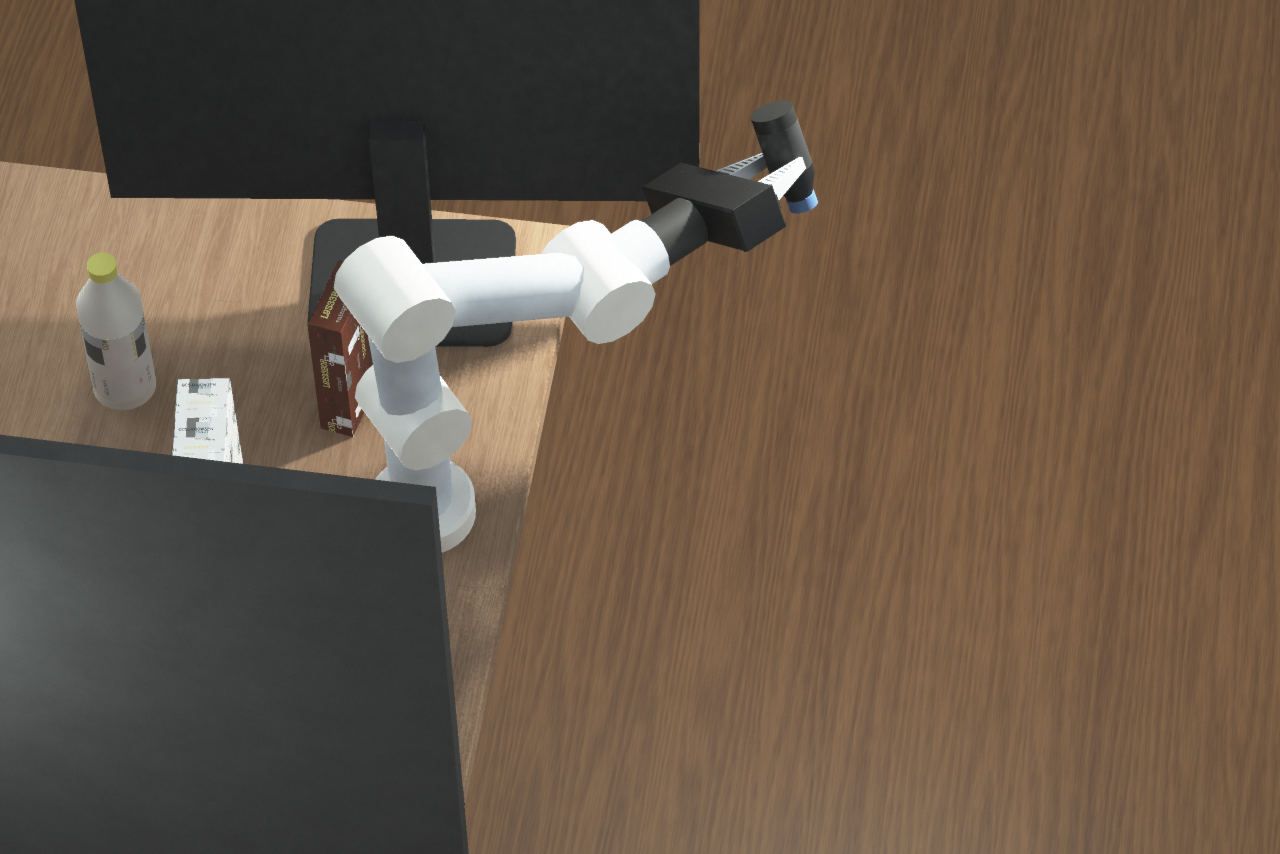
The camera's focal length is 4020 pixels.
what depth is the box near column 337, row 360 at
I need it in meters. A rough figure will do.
4.1 meters or so.

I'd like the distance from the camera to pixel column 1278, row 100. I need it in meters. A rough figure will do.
I'd estimate 5.7 meters.

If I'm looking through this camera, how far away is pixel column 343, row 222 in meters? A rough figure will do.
Somewhere near 4.4 meters.

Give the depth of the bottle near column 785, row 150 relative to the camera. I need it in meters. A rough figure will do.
About 4.1 meters.

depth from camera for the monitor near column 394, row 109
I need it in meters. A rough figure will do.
It's 4.1 meters away.

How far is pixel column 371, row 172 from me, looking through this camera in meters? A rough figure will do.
Approximately 4.2 meters.

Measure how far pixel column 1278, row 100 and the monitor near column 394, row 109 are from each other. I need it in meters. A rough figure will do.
I get 1.9 meters.

